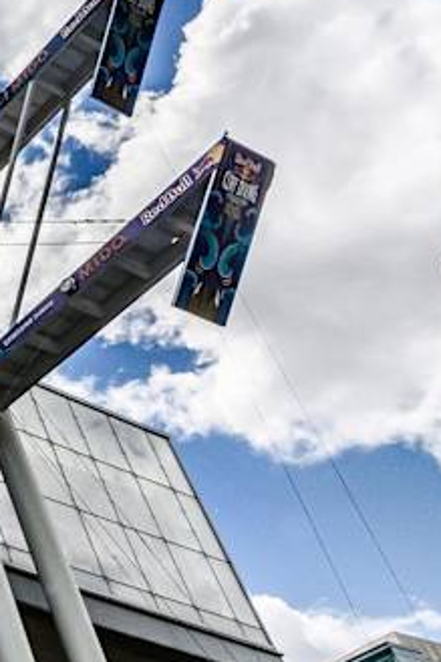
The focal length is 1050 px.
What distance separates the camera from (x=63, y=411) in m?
26.8

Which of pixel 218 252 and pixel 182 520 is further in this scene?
pixel 182 520

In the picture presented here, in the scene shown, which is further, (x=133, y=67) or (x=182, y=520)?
(x=182, y=520)

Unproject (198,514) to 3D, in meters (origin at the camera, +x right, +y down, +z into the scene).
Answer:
(-0.60, 4.97, 28.23)

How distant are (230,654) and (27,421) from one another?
7390 mm

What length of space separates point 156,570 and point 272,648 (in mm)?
3820

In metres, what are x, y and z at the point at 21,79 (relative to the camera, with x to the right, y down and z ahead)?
(-4.22, -5.30, 22.54)

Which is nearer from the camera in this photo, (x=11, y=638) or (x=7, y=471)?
(x=11, y=638)

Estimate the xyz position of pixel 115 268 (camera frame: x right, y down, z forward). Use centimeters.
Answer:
(-199, -117, 2002)

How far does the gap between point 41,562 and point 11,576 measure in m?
1.20

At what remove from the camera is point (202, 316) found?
1908 cm

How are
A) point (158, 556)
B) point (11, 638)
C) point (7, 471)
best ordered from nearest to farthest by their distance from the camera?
1. point (11, 638)
2. point (7, 471)
3. point (158, 556)

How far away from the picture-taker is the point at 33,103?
22714mm

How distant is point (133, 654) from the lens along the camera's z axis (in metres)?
23.0

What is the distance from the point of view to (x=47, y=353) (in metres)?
20.7

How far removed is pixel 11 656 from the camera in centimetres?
1738

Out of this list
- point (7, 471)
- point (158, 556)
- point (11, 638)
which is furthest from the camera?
point (158, 556)

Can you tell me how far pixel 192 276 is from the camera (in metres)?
18.8

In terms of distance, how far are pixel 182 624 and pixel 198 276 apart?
911 cm

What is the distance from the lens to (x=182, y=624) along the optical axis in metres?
23.7

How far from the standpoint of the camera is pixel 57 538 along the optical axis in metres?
20.0

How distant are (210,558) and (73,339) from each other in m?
9.02

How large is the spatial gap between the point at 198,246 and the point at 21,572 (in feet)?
24.8
